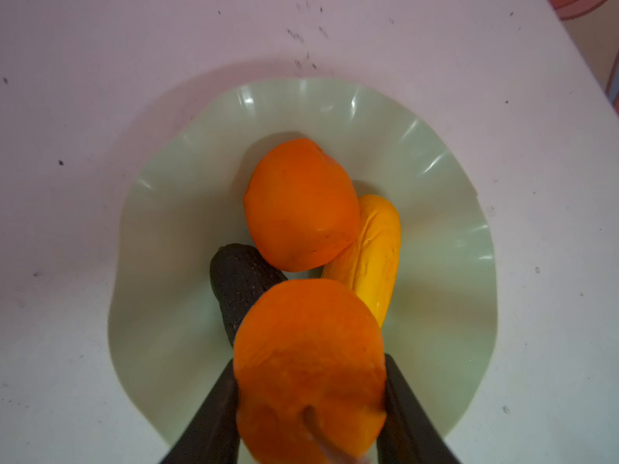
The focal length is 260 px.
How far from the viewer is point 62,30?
18.6cm

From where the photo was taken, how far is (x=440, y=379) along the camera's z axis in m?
0.174

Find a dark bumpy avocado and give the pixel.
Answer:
(240, 281)

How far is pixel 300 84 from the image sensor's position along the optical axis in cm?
15.6

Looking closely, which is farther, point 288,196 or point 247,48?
point 247,48

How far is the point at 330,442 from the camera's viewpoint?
7.1 centimetres

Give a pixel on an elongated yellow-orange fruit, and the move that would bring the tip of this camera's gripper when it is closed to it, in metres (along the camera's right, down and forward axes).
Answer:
(373, 257), offset (0.045, -0.034, 0.075)

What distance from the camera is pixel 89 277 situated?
6.86 inches

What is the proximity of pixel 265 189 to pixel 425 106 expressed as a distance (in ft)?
0.650

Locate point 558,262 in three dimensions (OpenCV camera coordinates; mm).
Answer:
(249, 29, 270)

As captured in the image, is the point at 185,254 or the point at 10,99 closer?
the point at 185,254

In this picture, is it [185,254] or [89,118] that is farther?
[89,118]

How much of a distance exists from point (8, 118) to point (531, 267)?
449mm

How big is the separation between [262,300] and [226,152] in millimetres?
102

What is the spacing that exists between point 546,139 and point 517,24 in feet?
0.412

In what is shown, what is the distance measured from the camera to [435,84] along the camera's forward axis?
0.259 meters

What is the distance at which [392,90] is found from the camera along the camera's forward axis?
24.7 cm

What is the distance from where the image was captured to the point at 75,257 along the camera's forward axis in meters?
0.173

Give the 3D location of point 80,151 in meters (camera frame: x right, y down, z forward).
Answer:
(-0.166, -0.055, 0.181)

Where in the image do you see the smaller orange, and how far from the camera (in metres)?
(309,333), 0.079 metres
